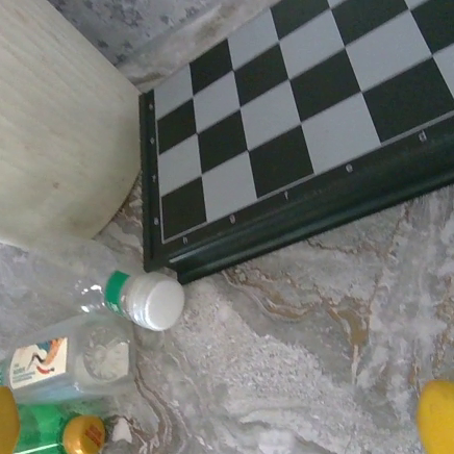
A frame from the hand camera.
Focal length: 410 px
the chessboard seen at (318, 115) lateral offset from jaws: Right by 6 centimetres.
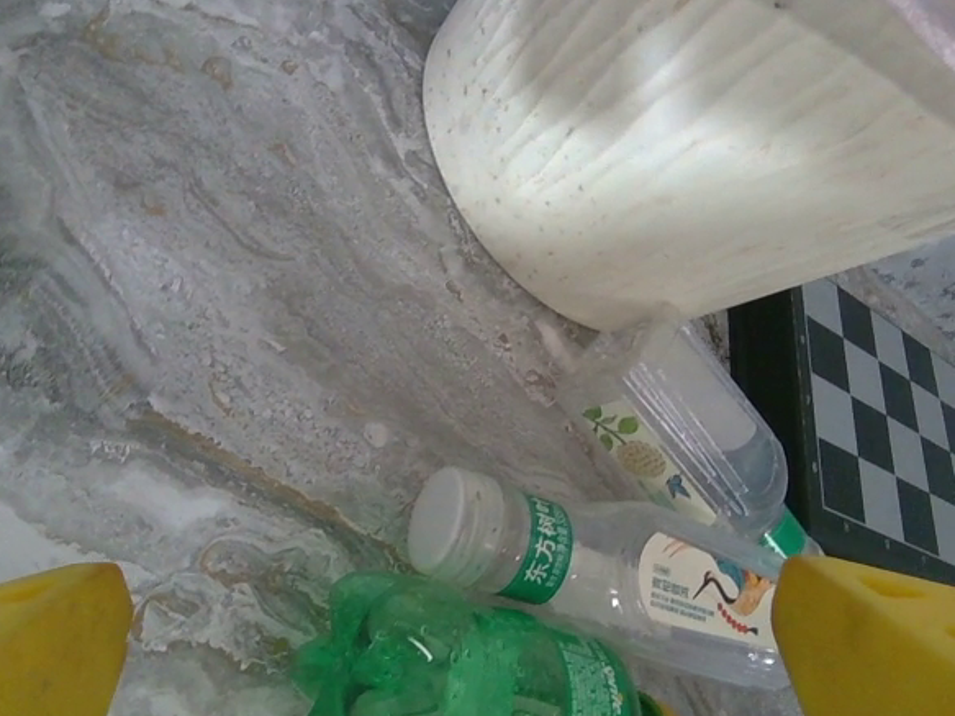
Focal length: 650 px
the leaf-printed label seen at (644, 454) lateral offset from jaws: Right by 9 centimetres.
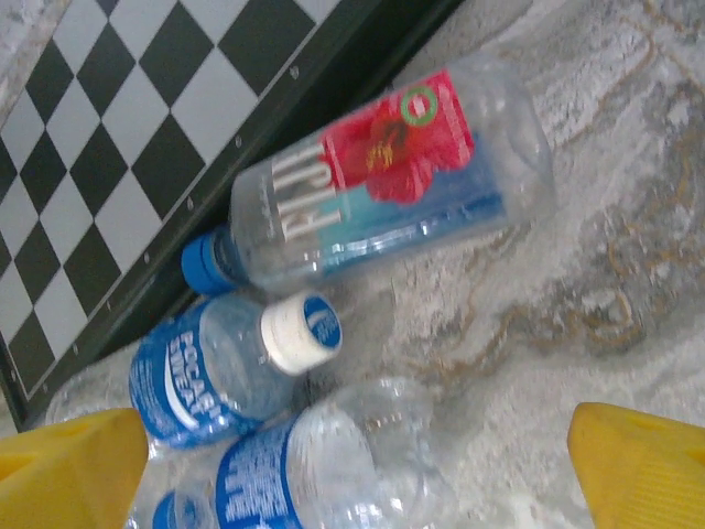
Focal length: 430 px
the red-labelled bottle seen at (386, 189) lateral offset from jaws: Right by 1 centimetre.
